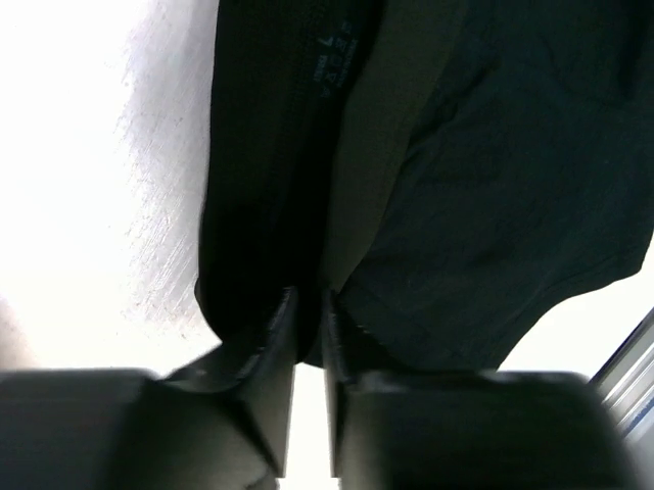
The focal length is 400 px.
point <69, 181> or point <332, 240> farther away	Point <332, 240>
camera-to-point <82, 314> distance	6.1 in
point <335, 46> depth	5.5 in
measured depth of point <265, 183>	5.9 in
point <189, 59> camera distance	5.3 in
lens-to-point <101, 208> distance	5.6 in
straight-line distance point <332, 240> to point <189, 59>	3.3 in
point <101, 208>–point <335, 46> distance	4.0 in
